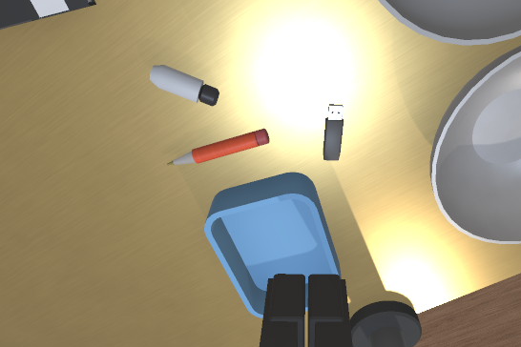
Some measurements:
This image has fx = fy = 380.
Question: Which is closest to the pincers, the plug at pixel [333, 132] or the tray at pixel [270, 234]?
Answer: That would be the plug.

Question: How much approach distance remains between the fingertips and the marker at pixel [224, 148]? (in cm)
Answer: Around 21.7 cm to go.

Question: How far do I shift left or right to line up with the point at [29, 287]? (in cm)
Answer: My estimate is 31.5 cm left.

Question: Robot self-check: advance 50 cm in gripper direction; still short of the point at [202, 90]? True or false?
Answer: False

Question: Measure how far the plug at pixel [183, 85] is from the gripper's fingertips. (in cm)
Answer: roughly 23.2 cm

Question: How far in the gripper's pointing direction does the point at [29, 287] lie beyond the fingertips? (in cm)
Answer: Something like 22.5 cm.

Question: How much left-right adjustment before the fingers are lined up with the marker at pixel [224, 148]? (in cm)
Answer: My estimate is 7.2 cm left.

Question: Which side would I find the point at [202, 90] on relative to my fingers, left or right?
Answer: Confirmed: left.

